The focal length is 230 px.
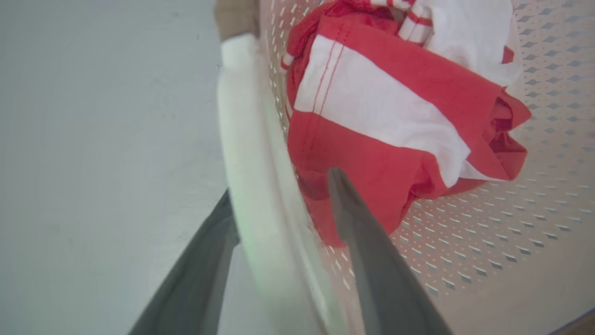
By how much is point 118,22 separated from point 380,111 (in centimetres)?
23.0

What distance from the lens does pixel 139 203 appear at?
22.5 cm

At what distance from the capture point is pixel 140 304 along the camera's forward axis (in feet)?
0.813

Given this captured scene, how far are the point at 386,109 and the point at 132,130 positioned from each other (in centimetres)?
22.2

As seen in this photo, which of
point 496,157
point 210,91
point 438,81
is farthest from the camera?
point 210,91

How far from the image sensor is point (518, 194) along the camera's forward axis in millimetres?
210

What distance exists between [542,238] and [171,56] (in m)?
0.344

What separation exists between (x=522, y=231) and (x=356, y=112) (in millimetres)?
177

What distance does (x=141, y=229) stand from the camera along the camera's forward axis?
0.757ft

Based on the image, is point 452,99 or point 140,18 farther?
point 140,18

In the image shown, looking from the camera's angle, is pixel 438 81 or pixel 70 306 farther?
pixel 70 306

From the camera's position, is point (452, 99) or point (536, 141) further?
point (536, 141)

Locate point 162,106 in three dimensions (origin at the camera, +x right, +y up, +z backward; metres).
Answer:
(-0.124, 0.050, -0.209)

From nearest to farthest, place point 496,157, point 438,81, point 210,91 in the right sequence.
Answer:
point 438,81, point 496,157, point 210,91

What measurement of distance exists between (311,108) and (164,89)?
0.478 feet

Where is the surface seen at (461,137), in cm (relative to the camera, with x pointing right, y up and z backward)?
(11.6, 1.6, -15.7)

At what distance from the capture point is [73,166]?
0.212 m

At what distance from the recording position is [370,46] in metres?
0.139

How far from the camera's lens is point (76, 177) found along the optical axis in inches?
8.44

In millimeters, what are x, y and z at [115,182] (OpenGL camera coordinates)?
(-178, -22, -219)

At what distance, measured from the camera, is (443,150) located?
6.37 inches

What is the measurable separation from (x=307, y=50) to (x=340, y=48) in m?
0.021

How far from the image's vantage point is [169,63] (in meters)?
0.201
